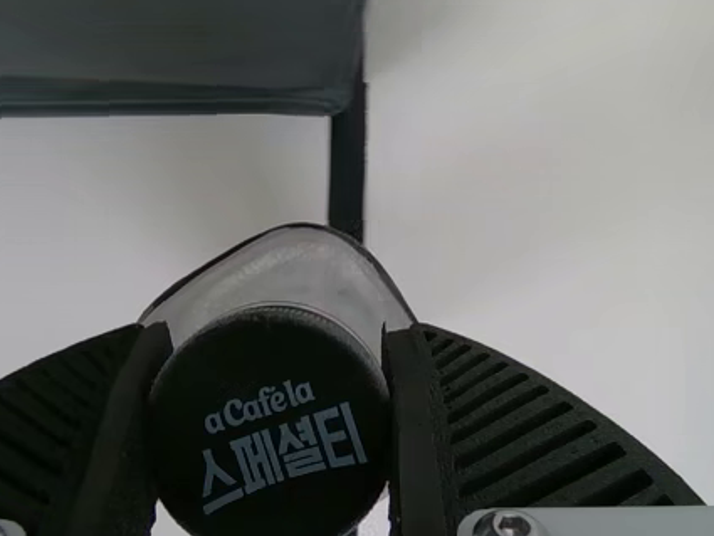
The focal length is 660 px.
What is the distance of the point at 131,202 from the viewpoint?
32.4 cm

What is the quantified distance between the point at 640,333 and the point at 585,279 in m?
0.039

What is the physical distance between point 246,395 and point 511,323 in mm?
257

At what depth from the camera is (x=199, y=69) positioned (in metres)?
0.290

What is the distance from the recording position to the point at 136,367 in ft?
0.332

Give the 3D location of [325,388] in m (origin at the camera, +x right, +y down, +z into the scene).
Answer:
(-0.005, 0.018, 0.096)

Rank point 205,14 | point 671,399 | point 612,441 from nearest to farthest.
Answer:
point 612,441 → point 205,14 → point 671,399

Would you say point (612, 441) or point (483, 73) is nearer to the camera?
point (612, 441)

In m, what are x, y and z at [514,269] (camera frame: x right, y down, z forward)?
(0.080, 0.001, 0.338)

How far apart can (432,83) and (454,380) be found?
0.272 metres

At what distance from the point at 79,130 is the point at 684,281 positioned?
12.48 inches

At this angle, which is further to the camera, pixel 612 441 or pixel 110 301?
pixel 110 301

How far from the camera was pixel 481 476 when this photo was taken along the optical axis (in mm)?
79

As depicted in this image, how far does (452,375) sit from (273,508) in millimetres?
34

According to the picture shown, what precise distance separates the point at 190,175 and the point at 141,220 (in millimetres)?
33

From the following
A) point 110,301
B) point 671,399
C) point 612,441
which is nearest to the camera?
point 612,441

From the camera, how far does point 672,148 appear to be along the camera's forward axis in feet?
1.166

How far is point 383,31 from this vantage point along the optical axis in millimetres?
348

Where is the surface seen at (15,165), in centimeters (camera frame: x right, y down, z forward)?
(-16.9, -5.1, 32.0)

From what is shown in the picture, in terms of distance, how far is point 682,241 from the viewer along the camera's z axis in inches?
13.75

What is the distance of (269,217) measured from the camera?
329 millimetres

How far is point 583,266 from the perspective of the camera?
1.122 feet

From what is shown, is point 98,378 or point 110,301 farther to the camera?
point 110,301
